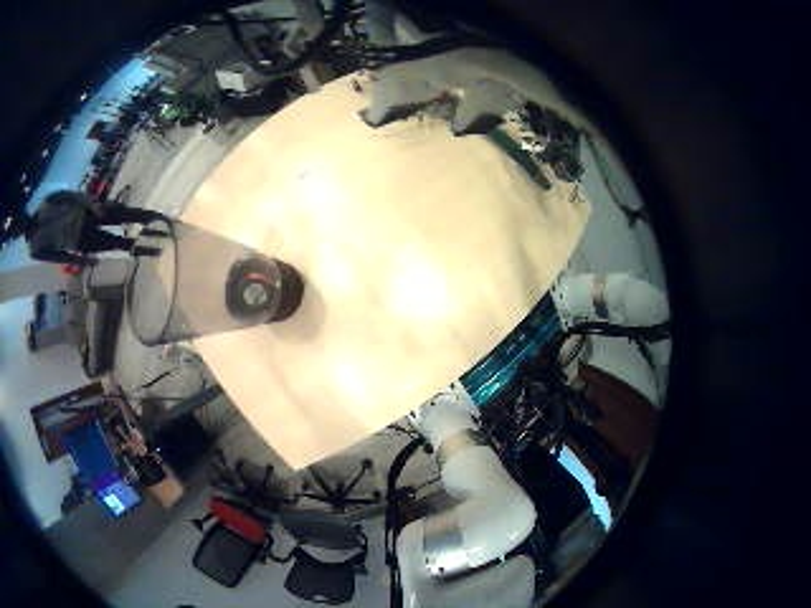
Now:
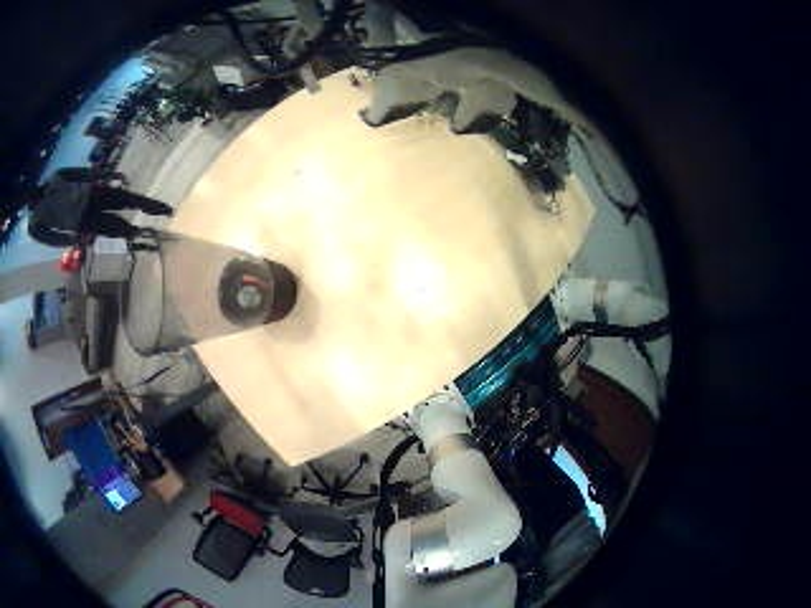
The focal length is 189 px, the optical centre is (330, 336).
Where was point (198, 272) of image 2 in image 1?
[207, 265]
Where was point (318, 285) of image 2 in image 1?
[322, 285]
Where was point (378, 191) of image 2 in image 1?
[380, 193]
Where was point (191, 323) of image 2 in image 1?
[198, 315]
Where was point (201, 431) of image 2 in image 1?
[202, 437]
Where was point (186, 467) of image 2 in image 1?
[186, 472]
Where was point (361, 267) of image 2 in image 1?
[364, 267]
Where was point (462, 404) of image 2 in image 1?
[468, 401]
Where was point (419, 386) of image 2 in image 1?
[420, 388]
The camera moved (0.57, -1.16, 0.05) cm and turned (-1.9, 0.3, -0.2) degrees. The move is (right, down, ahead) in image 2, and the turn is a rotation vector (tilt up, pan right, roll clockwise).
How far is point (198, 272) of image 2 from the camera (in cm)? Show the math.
Match in image 1: (207, 265)
Lens distortion: too large to triangulate
Estimated depth ≈ 13.8 cm
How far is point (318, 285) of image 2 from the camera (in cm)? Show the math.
Match in image 1: (322, 285)
Lens distortion: small
Corrected for the turn = (322, 285) rotated by (1.9, -0.3, 0.2) degrees = (321, 278)
Disparity in y = 278 − 285 = -7 px, too small to triangulate
Estimated depth ≈ 34.1 cm
